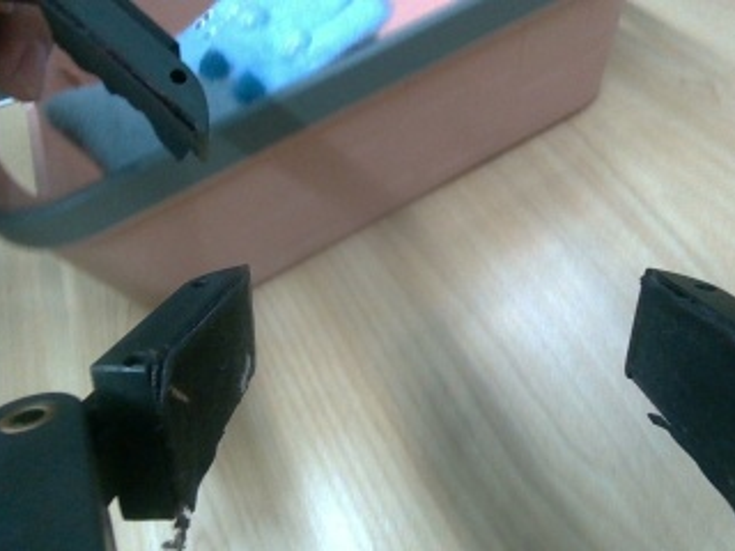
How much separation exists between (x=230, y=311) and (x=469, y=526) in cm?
12.0

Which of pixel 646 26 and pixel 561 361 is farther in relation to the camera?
pixel 646 26

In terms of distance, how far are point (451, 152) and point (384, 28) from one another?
0.187 feet

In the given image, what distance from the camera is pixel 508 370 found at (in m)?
0.183

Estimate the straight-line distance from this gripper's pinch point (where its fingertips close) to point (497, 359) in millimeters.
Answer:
86

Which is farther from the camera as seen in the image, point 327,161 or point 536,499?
point 327,161

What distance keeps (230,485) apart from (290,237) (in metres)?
0.098

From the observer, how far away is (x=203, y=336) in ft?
0.247

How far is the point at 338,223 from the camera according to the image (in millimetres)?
218

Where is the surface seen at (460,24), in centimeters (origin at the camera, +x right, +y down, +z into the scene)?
(3.0, -8.1, 16.0)

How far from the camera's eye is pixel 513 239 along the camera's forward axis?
21.1 cm

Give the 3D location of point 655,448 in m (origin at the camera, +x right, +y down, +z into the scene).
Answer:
(0.095, 0.057, 0.158)

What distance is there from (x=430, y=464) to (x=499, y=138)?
143 millimetres

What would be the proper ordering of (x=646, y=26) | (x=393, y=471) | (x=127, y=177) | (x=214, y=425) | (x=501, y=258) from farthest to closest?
(x=646, y=26) → (x=501, y=258) → (x=393, y=471) → (x=127, y=177) → (x=214, y=425)

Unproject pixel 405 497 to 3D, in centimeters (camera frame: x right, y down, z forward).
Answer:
(1.3, 7.6, 16.9)

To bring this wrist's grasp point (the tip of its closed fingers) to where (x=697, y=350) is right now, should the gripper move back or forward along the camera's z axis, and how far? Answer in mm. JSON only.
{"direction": "back", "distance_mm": 38}

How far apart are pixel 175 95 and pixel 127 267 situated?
0.336 ft

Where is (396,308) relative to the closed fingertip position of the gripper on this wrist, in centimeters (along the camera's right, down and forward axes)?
(-0.2, 0.7, 9.5)

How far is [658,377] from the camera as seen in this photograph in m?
0.084

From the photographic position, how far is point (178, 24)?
293 millimetres

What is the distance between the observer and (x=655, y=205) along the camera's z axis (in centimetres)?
20.3

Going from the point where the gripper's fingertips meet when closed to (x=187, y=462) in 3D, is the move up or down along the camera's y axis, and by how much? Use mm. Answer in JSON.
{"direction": "down", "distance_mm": 19}

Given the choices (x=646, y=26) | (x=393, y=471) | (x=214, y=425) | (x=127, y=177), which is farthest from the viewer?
(x=646, y=26)

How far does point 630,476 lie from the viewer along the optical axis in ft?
0.512

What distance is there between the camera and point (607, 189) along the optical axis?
0.212m

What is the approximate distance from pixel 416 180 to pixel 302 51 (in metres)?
0.070

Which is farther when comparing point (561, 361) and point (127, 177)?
point (561, 361)
